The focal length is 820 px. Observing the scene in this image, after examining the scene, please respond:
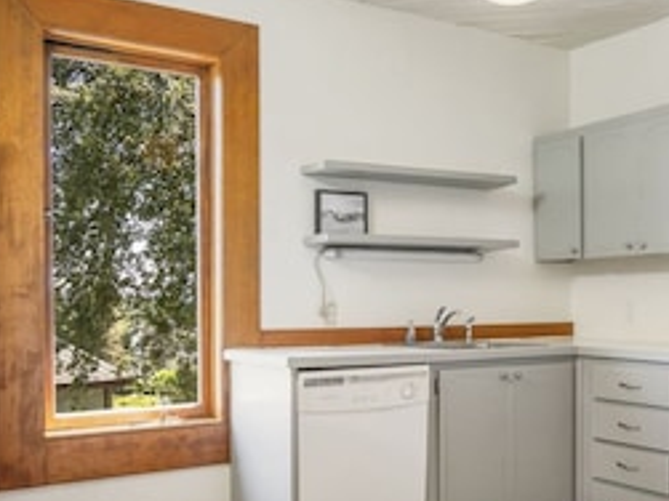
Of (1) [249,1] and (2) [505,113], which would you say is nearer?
(1) [249,1]

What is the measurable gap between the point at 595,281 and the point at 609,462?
1261mm

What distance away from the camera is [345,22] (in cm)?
414

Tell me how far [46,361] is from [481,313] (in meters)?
2.25

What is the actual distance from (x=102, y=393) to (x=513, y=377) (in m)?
1.82

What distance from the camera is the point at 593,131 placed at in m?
4.31

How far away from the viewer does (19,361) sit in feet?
10.5

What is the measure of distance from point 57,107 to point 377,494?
2071 mm

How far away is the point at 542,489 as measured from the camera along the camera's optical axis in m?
3.72

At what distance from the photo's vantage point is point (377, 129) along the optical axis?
417 cm

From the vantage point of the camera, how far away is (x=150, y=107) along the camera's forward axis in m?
3.73

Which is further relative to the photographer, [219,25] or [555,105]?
[555,105]

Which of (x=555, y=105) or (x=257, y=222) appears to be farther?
(x=555, y=105)

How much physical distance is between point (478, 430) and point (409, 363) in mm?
501

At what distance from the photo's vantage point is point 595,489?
3762mm

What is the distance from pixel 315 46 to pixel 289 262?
1.04 meters

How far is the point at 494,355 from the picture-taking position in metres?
3.62

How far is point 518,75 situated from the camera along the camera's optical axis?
471 cm

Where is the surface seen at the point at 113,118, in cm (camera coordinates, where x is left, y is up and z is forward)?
(94, 55, 364)

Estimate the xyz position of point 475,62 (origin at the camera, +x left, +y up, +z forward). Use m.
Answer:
(-0.78, 1.00, 4.55)

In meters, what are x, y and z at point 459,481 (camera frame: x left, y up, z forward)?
(-0.56, -1.02, 3.50)
